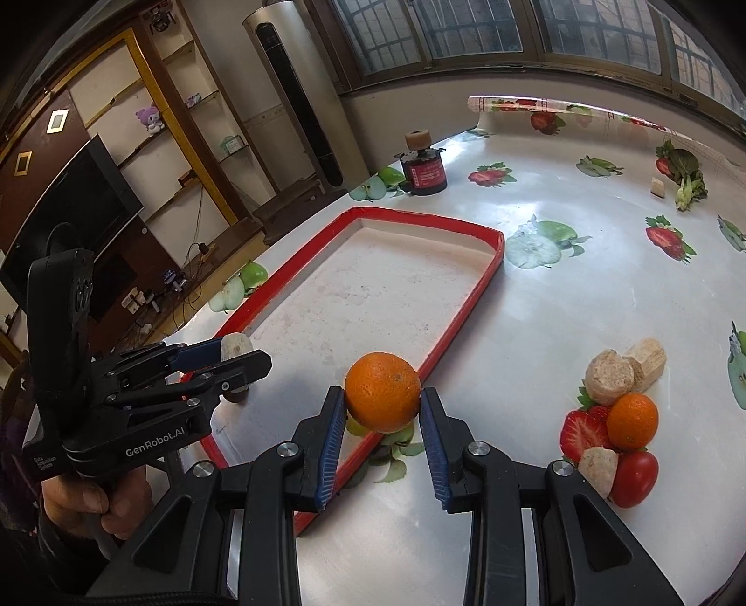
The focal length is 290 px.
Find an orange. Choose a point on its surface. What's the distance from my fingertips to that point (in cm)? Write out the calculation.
Where the fingertips would meet: at (382, 400), depth ~ 12.9 cm
Orange: at (382, 391), depth ~ 11.1 cm
Ahead = object depth - fingertip depth = 11.1 - 12.9 = -1.8 cm
Right of the fingertips ~ -0.1 cm
Down from the fingertips ~ -0.9 cm
Distance = sqrt(ahead**2 + right**2 + down**2) = sqrt((-1.8)**2 + (-0.1)**2 + (-0.9)**2) = 2.0 cm
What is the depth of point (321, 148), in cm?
164.2
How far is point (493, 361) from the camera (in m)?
0.20
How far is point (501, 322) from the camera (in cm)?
21.3
